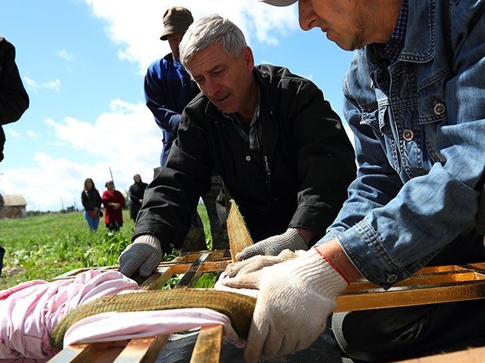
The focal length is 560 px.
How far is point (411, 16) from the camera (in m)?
1.198
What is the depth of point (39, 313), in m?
1.013
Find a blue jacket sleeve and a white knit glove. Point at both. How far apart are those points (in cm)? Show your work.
Blue jacket sleeve: pixel (160, 100), depth: about 273.4 cm
White knit glove: pixel (289, 304), depth: about 97.6 cm
Difference across the image: about 92.1 cm
Depth difference = 273.4 - 97.6 = 175.8 cm
Total distance = sqrt(difference across the image^2 + depth difference^2) = sqrt(92.1^2 + 175.8^2) = 198.5 cm
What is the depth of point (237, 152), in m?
1.943
